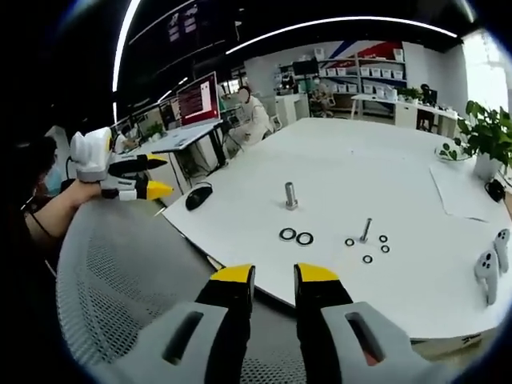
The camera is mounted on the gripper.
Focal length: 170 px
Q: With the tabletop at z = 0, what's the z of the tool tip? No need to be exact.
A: roughly 165 mm
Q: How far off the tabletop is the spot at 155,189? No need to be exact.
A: roughly 189 mm
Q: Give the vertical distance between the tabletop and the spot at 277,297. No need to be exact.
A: roughly 0 mm
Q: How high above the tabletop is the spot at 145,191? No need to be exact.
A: roughly 196 mm
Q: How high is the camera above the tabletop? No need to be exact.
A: roughly 284 mm
